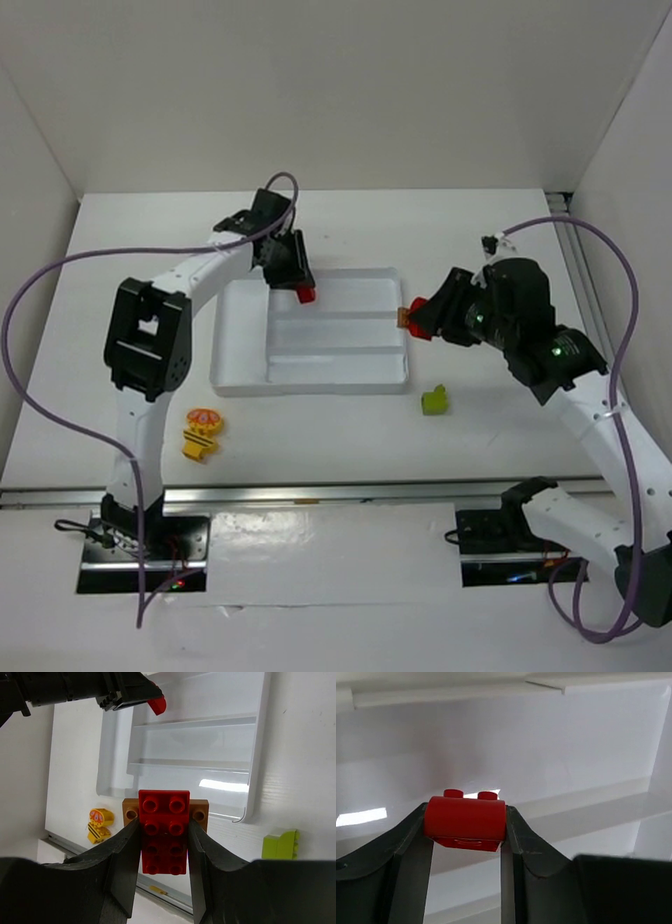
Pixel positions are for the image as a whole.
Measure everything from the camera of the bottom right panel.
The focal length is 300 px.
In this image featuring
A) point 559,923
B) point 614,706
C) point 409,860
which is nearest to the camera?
point 559,923

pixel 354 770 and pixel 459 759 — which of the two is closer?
pixel 354 770

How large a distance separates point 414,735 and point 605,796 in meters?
0.167

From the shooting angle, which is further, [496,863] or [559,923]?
[496,863]

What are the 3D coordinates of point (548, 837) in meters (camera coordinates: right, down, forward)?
(0.035, 0.031, 0.251)

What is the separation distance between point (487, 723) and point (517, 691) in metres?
0.033

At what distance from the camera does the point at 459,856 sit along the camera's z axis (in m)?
0.220

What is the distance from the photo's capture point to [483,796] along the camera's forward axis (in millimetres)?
133

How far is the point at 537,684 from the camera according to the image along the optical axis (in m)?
0.178

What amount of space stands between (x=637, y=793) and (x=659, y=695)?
85 millimetres

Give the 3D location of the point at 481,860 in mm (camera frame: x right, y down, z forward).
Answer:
(-17, 46, 231)

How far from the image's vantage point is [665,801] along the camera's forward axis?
26.9cm

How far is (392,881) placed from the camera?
0.076m

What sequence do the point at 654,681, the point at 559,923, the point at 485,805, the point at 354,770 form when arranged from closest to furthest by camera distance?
the point at 559,923
the point at 485,805
the point at 354,770
the point at 654,681

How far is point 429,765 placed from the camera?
17.8cm

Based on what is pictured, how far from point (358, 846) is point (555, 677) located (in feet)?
0.534

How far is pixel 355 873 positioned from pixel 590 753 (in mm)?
200

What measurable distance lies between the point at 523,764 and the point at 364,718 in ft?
0.346

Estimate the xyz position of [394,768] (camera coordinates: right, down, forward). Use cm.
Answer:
(-6.3, -1.7, 16.9)

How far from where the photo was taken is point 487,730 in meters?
0.186

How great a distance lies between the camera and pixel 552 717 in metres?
0.203

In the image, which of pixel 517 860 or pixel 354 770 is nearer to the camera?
pixel 517 860

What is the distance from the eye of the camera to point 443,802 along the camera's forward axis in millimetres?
120
